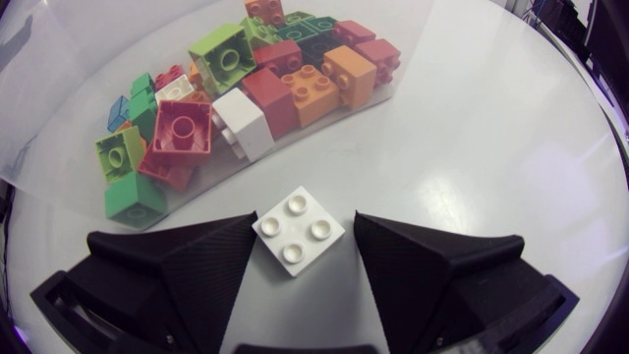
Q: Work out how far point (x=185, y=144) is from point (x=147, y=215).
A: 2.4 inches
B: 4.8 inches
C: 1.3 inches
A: A
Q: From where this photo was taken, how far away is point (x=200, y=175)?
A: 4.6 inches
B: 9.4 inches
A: A
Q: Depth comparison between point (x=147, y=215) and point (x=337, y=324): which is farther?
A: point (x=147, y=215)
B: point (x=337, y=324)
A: A
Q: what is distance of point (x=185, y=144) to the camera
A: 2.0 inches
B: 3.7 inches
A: B
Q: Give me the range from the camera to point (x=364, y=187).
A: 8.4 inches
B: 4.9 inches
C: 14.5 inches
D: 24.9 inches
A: B
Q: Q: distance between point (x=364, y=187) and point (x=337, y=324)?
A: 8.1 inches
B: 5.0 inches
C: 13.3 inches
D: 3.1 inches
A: D
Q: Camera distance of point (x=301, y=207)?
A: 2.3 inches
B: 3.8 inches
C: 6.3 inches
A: B
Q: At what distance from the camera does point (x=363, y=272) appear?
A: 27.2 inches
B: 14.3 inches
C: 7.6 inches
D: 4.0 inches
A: D
